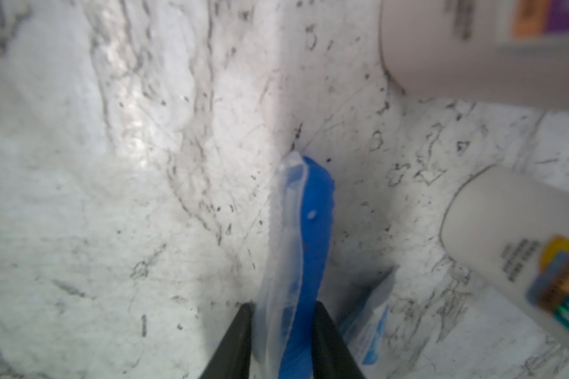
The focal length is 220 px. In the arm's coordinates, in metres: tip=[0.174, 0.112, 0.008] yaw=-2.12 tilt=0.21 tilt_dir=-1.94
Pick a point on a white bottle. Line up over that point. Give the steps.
White bottle: pixel (526, 234)
Where the gripper would land: (282, 316)
Offset right in the image ≈ 0.075 m
Offset up in the image ≈ 0.045 m
Image right, in the arm's axes = (cos(yaw), sin(yaw)) = (cos(-2.12), sin(-2.12)) = (-0.522, -0.853)
Image up, in the arm's axes = (-sin(yaw), cos(yaw)) = (0.853, -0.522)
Move = offset right * image right + offset up * image up = 0.075 * (-0.522, -0.853) + 0.045 * (0.853, -0.522) = (-0.001, -0.087) m
New position = tip + move = (0.174, 0.112) + (-0.001, -0.087) = (0.173, 0.025) m
Distance to move = sqrt((-0.001)^2 + (-0.087)^2) = 0.087 m
Lined up to begin with (within 0.02 m)? 0.087 >= 0.02, so no
